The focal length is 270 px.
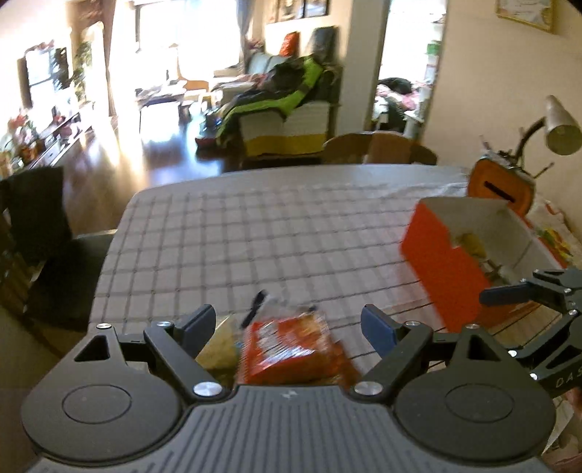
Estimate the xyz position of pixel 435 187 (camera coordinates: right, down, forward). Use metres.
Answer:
(0.397, -0.136, 0.672)

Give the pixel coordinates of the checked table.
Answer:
[277, 226]

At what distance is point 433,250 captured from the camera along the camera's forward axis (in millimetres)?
377

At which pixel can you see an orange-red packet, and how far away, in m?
(288,351), 0.252 m

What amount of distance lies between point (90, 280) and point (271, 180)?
2.157 ft

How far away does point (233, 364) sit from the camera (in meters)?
0.267

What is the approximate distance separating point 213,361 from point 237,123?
183.1 cm

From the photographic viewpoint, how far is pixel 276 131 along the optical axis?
73.35 inches

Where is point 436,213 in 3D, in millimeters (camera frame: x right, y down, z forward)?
(254, -41, 431)

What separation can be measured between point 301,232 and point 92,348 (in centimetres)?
42.5

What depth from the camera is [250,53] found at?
365.4cm

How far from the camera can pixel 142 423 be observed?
0.137 feet

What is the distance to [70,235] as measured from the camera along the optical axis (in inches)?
33.53

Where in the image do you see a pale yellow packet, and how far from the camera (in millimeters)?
[220, 345], 264 millimeters

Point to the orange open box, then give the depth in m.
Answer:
(449, 263), 0.341 m

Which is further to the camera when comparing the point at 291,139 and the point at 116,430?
the point at 291,139

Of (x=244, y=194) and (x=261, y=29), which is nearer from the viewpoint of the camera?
(x=244, y=194)

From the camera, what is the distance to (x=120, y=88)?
3.107 m

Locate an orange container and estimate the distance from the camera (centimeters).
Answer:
(500,186), 53.0 centimeters

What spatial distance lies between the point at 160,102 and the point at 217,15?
1945mm

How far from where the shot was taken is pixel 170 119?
3166mm

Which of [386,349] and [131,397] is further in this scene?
[386,349]

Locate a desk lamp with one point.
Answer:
(559, 127)
